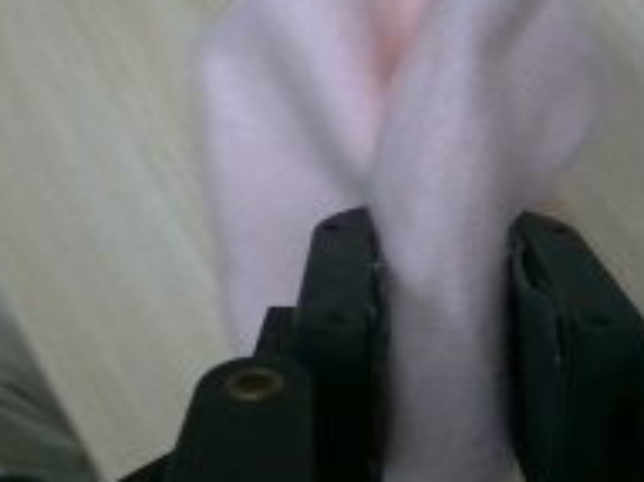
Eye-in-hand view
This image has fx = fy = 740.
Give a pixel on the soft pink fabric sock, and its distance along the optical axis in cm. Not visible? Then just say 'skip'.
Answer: (406, 160), 8.9 centimetres
